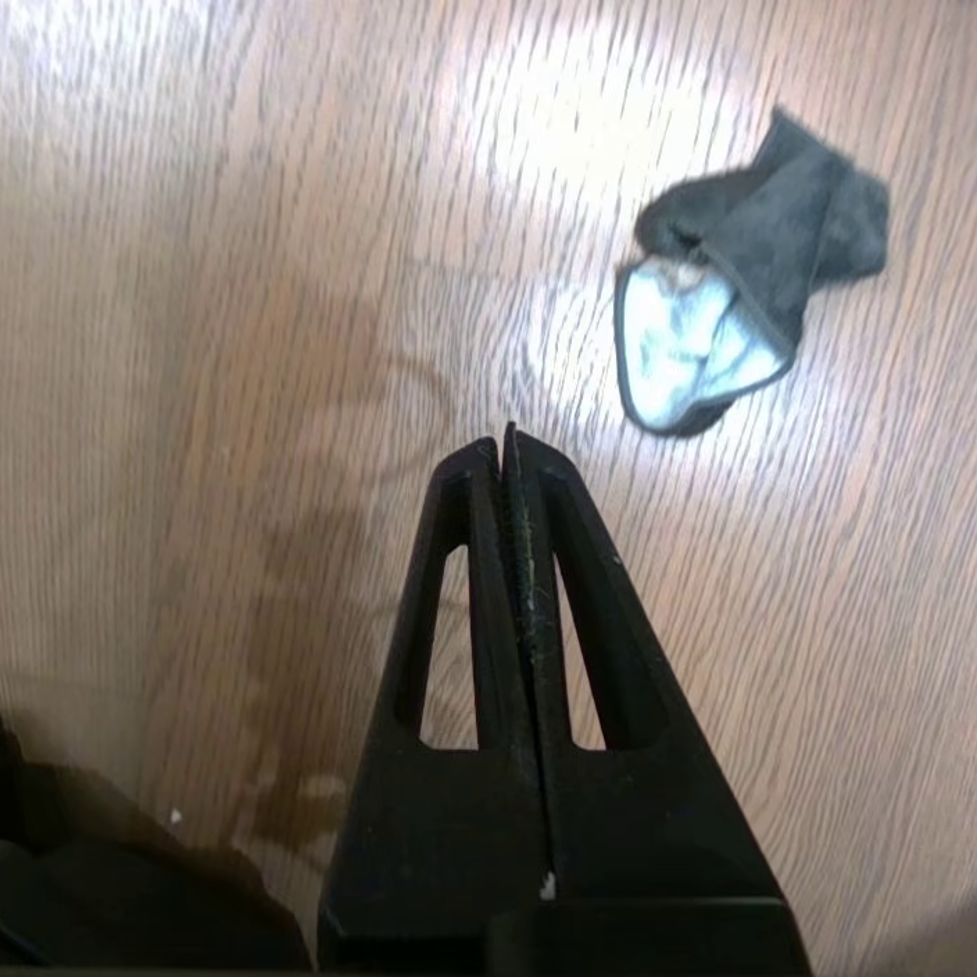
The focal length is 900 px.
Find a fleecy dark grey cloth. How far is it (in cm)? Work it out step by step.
Pixel: (782, 224)
Edges: (731, 282), (828, 147)
Apparent size = √((828 − 731)² + (282 − 147)²) = 166 px
Physical size ≈ 8.3 cm
Depth = focal length × physical size ÷ apparent size = 900 × 8.3 ÷ 166 = 45.0 cm
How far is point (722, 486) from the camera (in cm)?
52.9
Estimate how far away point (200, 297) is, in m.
0.521
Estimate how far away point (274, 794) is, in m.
0.579
